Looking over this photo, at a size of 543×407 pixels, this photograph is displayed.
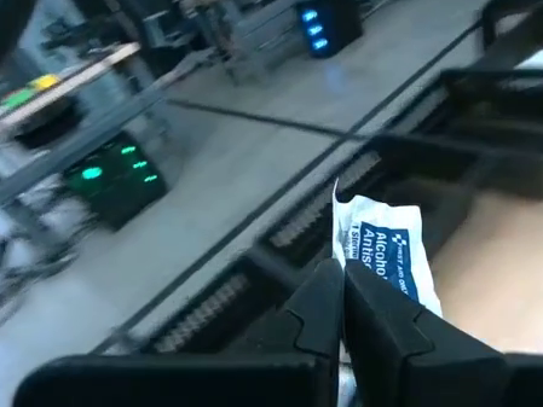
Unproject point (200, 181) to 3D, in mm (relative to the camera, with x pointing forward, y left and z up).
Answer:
(2452, 430, 132)

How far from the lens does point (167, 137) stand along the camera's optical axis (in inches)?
123.11

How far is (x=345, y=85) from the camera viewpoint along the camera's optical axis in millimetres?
2730

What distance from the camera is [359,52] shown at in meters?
3.144

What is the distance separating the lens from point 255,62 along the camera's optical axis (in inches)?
136.53

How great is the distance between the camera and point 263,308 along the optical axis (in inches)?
12.17

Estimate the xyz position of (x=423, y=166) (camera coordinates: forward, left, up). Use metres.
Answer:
(0.316, -0.127, 0.031)

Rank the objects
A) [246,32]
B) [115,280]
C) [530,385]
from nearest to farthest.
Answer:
1. [530,385]
2. [115,280]
3. [246,32]

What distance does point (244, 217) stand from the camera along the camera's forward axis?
6.302 feet

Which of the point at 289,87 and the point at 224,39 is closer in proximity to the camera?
the point at 289,87

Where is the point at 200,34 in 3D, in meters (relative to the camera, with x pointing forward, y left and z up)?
(3.895, 0.682, 1.642)

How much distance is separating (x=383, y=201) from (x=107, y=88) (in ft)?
10.069

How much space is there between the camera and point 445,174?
301 mm

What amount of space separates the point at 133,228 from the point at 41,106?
90.7 cm

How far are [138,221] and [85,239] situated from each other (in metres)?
0.391

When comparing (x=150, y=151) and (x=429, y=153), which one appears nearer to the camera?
(x=429, y=153)

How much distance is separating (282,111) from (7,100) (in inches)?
64.94

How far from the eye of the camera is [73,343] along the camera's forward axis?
1738 millimetres

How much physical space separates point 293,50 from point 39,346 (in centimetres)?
313.8

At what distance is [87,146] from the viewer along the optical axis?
2.468m

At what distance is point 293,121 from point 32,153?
5.527 feet

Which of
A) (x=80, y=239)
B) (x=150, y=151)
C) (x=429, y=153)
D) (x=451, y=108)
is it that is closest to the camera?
(x=429, y=153)

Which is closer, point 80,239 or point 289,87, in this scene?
point 80,239
